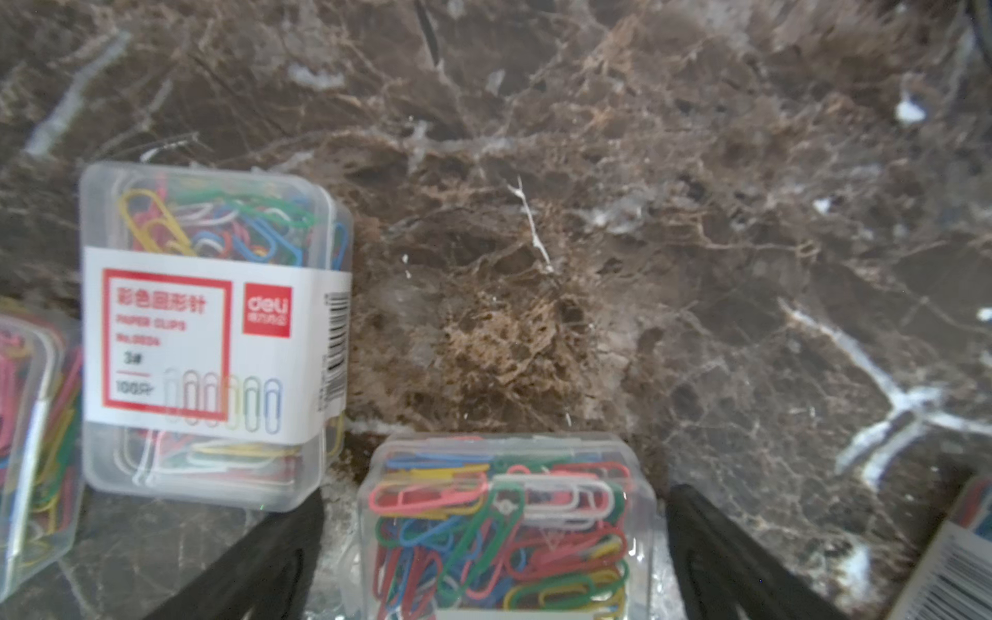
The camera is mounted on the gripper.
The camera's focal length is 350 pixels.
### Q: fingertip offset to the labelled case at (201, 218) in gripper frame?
2.4 inches to the left, 2.8 inches up and 0.4 inches forward to get there.

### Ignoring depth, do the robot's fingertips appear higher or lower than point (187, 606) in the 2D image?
The robot's fingertips are higher in the 2D image.

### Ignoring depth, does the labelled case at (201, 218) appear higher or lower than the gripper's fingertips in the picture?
The labelled case at (201, 218) is higher in the picture.

